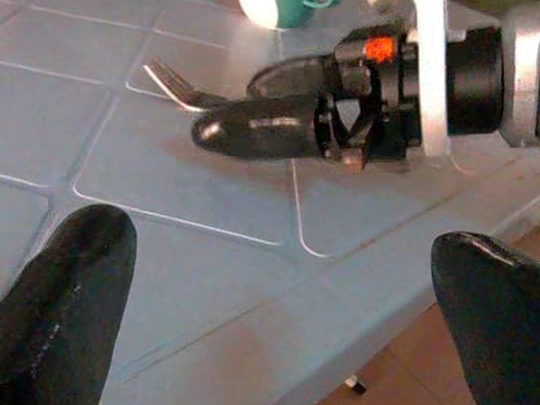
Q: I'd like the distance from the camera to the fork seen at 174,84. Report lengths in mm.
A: about 291 millimetres
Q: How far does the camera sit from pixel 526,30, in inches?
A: about 6.9 inches
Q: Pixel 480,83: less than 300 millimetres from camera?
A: yep
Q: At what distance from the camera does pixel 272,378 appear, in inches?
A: about 5.8 inches
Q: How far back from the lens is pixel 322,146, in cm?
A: about 20.1 centimetres
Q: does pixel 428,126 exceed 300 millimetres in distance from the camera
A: nope
